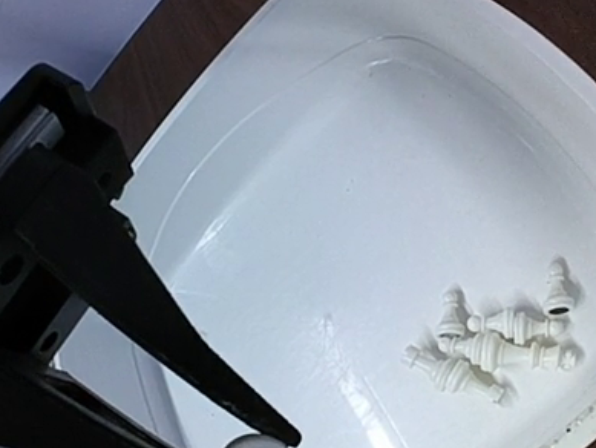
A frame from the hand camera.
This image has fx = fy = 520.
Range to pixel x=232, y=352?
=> The camera is 34.7 centimetres from pixel x=232, y=352.
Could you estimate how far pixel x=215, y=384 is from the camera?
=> Somewhere near 10.5 centimetres.
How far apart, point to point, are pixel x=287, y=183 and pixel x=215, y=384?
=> Straight line: 25.4 centimetres.
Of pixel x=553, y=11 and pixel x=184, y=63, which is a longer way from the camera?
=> Pixel x=184, y=63 is further.
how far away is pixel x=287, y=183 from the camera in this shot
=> 35.2 centimetres.
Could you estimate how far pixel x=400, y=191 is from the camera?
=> The camera is 30.0 centimetres from pixel x=400, y=191.
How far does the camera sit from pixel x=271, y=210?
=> Somewhere near 35.4 centimetres.
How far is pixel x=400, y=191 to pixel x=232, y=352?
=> Estimated: 15.7 centimetres.
